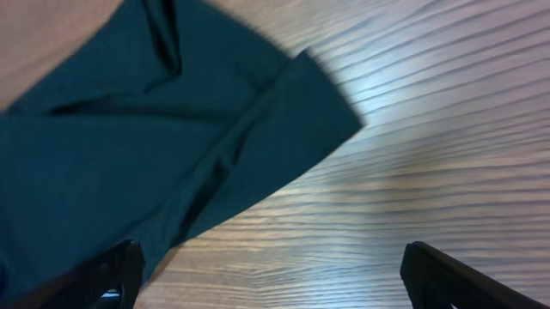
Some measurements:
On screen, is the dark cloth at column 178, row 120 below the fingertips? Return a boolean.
False.
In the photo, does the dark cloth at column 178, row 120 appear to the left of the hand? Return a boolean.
true
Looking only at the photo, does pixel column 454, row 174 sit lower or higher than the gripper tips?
Pixel column 454, row 174 is higher in the photo.
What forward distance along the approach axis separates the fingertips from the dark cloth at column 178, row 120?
The dark cloth at column 178, row 120: 7.9 inches.
